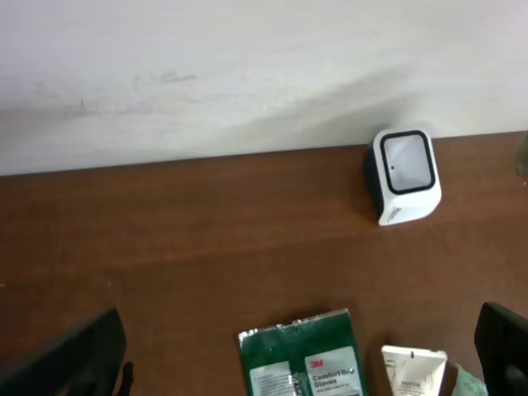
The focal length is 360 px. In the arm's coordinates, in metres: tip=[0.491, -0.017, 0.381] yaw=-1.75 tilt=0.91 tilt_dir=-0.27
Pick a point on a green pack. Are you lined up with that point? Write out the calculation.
Green pack: at (299, 355)
Spot straight below the gripper: (262, 359)
Gap right in the picture: about 0.045 m
Gap up in the picture: about 0.004 m
Picture right, in the arm's axes = (cos(yaw), sin(yaw)) = (cos(-1.75), sin(-1.75)) = (-0.178, -0.984)
Picture up, in the arm's axes = (-sin(yaw), cos(yaw)) = (0.984, -0.178)
Move = gap right * picture right + gap up * picture up = 0.045 * (-0.178, -0.984) + 0.004 * (0.984, -0.178) = (-0.004, -0.045) m
New position = tip + move = (0.491, -0.017) + (-0.004, -0.045) = (0.487, -0.062) m
Length of the move = sqrt((-0.004)^2 + (-0.045)^2) = 0.045 m
Lined up (within 0.02 m)? 0.045 >= 0.02, so no
